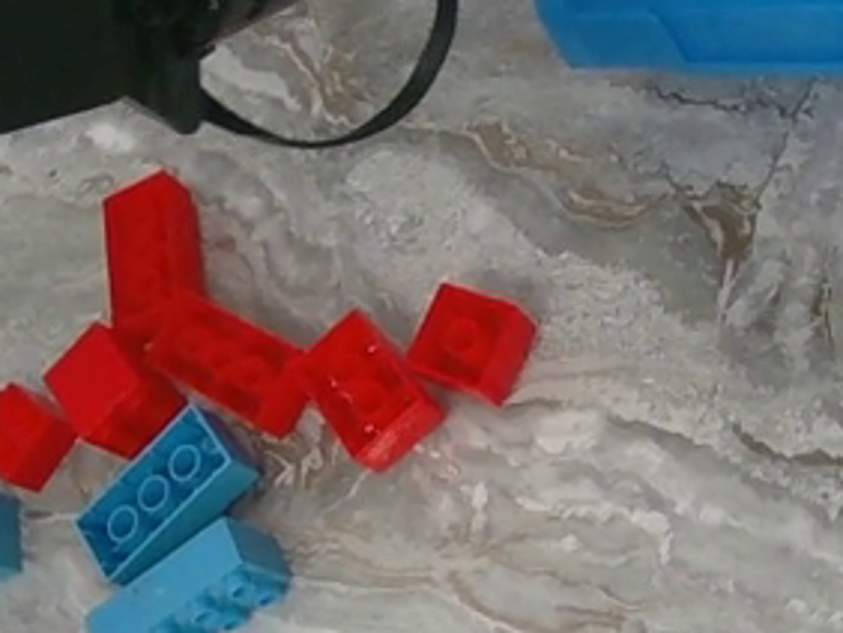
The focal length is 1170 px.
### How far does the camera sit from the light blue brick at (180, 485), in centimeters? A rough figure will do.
Close to 43 centimeters.

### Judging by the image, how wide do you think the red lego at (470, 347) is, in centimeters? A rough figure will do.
4 centimeters, roughly.

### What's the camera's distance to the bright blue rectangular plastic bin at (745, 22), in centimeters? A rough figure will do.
The depth is 36 centimeters.

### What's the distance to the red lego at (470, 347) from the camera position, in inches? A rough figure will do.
I'd estimate 15 inches.

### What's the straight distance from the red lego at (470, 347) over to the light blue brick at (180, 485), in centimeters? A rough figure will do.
Looks like 12 centimeters.

